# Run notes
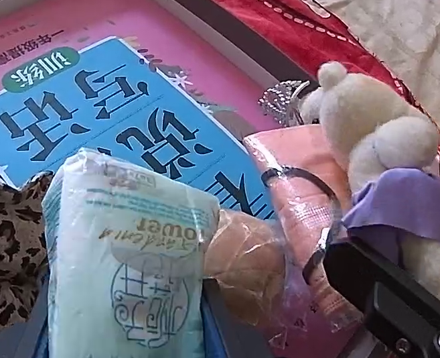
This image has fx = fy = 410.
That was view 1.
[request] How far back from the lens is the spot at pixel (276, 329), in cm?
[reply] 18.2
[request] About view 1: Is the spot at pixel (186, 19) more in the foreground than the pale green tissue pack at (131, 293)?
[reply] No
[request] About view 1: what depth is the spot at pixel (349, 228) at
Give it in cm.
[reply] 12.0
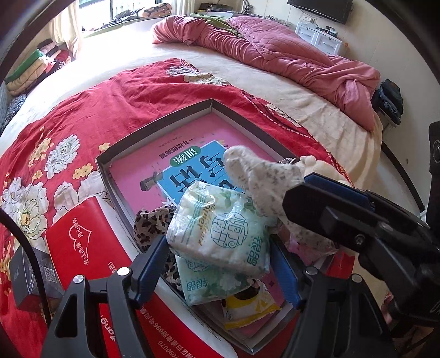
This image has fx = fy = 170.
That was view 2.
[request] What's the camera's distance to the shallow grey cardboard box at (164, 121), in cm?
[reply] 24.1
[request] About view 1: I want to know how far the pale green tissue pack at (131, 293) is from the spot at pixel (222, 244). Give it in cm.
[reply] 6.3
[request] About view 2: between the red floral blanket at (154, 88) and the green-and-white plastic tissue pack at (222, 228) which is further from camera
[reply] red floral blanket
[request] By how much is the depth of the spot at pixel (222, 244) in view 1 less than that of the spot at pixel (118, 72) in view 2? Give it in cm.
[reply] 26.2
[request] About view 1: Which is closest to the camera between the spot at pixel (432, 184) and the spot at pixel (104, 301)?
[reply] spot at pixel (104, 301)
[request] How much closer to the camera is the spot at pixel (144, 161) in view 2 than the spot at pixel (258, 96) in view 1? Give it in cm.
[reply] 3.4
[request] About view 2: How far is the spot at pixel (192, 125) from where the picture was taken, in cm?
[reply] 26.9
